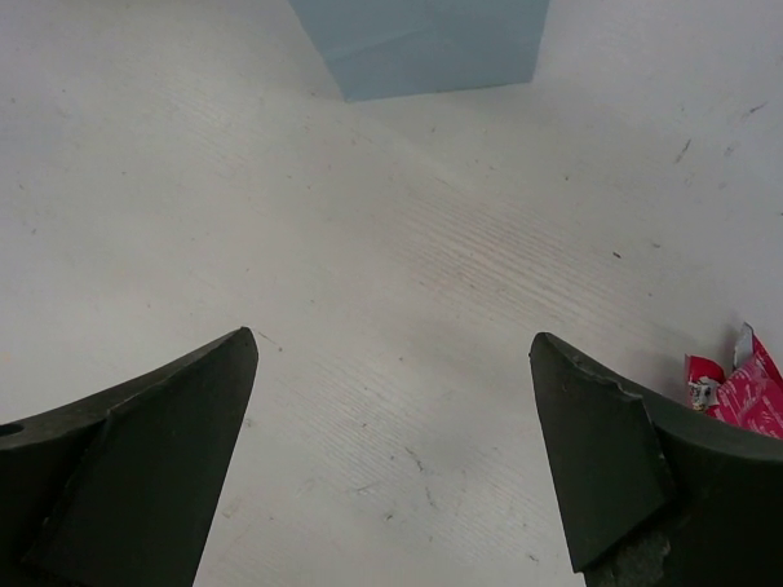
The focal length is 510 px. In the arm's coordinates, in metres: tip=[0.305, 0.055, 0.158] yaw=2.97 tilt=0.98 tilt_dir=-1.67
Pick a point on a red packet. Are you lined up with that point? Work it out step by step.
Red packet: pixel (756, 402)
Going straight down, the gripper lands at: (430, 338)
Gap right in the image ≈ 0.160 m
Gap up in the image ≈ -0.030 m
Image right, in the arm's axes = (cos(yaw), sin(yaw)) = (cos(2.97), sin(2.97)) = (-0.985, 0.171)
Image up, in the arm's axes = (-sin(yaw), cos(yaw)) = (-0.171, -0.985)
Move = gap right * image right + gap up * image up = 0.160 * (-0.985, 0.171) + (-0.030) * (-0.171, -0.985) = (-0.152, 0.057) m
New position = tip + move = (0.305, 0.055) + (-0.152, 0.057) = (0.153, 0.112) m
Distance to move = sqrt((-0.152)^2 + 0.057^2) = 0.162 m
Lined up (within 0.02 m)? 0.162 >= 0.02, so no
